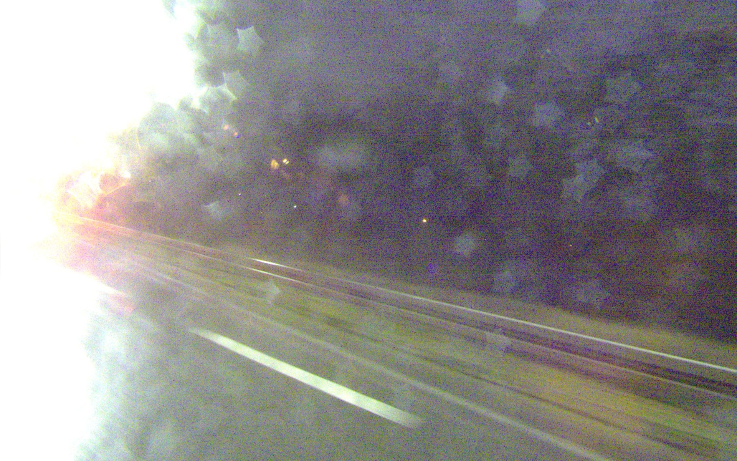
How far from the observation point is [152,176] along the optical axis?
109ft

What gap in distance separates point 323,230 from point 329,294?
55.5 ft

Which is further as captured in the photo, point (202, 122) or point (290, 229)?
point (290, 229)

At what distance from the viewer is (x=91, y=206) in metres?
18.4

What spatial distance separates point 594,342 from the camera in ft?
26.5

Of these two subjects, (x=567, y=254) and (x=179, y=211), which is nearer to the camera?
(x=567, y=254)

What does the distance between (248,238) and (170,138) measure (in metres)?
25.1

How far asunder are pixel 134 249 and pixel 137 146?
279 inches

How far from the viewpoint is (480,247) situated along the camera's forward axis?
16.6 m

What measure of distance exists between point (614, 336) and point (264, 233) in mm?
18440

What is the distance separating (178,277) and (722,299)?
13.5 metres

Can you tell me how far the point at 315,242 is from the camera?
21678mm

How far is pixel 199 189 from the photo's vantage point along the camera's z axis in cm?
2270

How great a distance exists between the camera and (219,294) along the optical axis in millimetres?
7625

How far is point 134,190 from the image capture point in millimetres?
31530

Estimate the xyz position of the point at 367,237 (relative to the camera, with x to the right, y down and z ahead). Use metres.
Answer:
(-0.13, -0.19, 21.42)

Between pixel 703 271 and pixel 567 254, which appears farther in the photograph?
pixel 567 254

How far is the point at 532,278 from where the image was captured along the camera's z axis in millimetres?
14248

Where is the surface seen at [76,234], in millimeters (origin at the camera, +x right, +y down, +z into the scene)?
(-13377, -271, 17244)

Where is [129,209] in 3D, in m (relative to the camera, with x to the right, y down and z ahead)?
(-18.70, -2.33, 29.42)

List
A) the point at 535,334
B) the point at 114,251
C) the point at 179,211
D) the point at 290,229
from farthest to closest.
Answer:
the point at 179,211, the point at 290,229, the point at 114,251, the point at 535,334

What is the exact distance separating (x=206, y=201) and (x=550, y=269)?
21.1m

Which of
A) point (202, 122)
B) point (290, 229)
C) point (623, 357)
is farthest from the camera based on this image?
point (290, 229)
